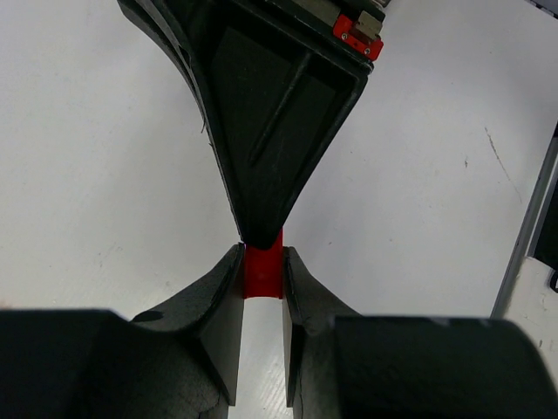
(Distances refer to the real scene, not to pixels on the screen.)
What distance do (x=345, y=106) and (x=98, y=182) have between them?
298 mm

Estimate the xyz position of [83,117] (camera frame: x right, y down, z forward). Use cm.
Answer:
(-20.2, -9.8, 35.1)

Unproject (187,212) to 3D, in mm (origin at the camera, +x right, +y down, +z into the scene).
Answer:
(-92, 1, 346)

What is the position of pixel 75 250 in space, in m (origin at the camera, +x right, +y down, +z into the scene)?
(-0.195, 0.037, 0.325)

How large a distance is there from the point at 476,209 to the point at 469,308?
113 millimetres

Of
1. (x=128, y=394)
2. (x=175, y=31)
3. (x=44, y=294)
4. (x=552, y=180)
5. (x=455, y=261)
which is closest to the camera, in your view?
(x=128, y=394)

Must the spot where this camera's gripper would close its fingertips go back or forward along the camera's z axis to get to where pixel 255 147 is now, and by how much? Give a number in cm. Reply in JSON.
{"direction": "back", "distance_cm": 2.1}

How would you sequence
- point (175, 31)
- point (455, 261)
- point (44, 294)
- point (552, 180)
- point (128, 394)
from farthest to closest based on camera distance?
point (552, 180) → point (455, 261) → point (44, 294) → point (175, 31) → point (128, 394)

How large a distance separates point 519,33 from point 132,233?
54.6cm

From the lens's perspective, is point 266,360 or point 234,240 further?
point 234,240

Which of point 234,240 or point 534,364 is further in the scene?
point 234,240

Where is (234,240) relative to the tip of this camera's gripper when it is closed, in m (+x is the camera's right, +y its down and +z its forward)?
(-0.039, 0.011, 0.198)

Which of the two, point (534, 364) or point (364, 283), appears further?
point (364, 283)

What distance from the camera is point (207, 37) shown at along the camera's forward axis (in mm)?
115

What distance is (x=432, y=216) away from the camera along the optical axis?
0.382 meters

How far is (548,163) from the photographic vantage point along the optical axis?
41.6cm

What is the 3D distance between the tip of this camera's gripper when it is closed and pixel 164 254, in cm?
21.5

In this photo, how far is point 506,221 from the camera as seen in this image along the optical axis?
0.393 m

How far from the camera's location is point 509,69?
437mm

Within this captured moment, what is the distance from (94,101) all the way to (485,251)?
1.501ft

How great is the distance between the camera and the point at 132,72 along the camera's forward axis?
0.368 meters

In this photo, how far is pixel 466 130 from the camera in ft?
1.346

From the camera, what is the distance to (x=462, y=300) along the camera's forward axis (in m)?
0.367

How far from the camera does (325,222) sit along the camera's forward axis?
0.364m

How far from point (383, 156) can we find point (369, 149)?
0.018 m

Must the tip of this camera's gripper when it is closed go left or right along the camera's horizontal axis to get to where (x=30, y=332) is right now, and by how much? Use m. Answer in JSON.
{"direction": "left", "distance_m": 0.019}

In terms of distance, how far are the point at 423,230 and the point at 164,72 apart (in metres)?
0.334
